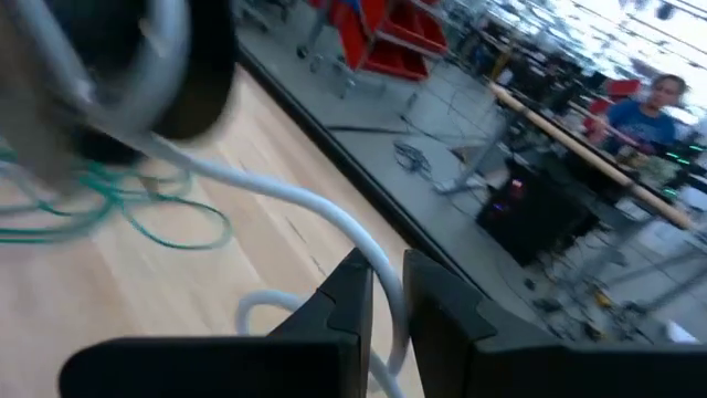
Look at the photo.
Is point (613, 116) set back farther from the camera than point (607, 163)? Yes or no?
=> yes
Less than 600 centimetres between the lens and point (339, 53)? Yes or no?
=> yes
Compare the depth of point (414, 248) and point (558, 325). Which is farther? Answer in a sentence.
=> The more distant is point (558, 325).
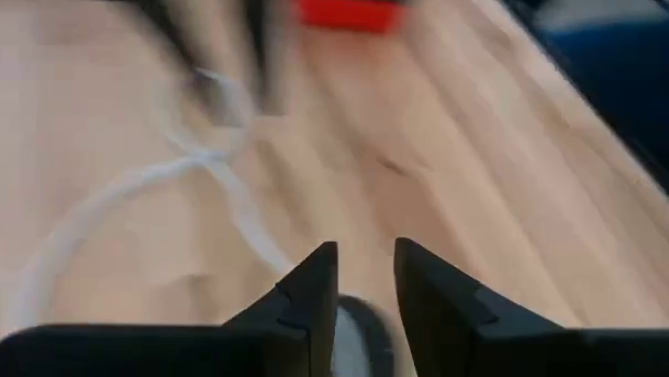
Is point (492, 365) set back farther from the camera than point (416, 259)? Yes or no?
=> no
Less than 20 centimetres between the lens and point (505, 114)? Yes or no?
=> no
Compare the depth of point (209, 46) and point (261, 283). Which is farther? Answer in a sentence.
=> The more distant is point (209, 46).
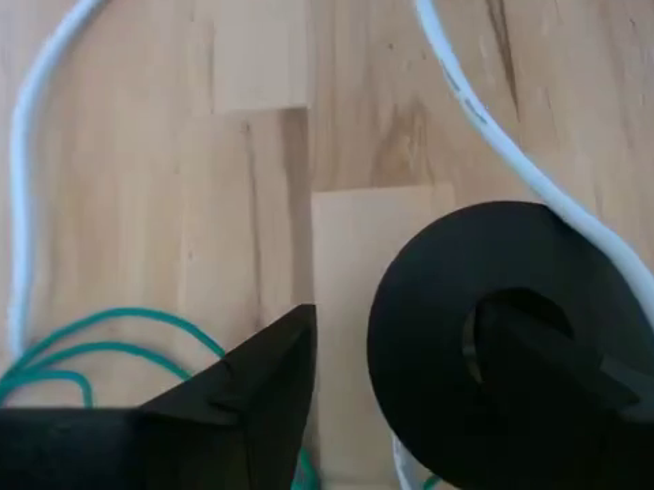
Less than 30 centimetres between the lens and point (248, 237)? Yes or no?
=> yes
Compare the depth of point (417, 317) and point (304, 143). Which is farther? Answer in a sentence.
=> The more distant is point (304, 143).
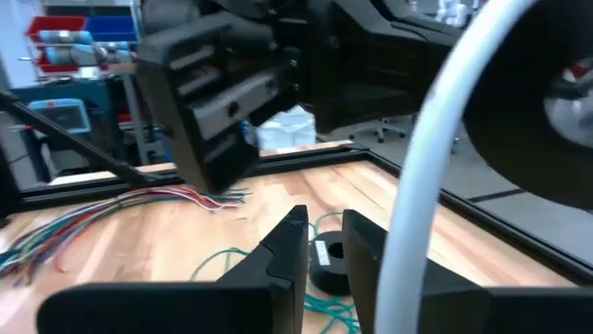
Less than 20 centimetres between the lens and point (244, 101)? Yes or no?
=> yes
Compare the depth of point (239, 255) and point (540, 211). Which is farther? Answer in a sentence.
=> The more distant is point (540, 211).
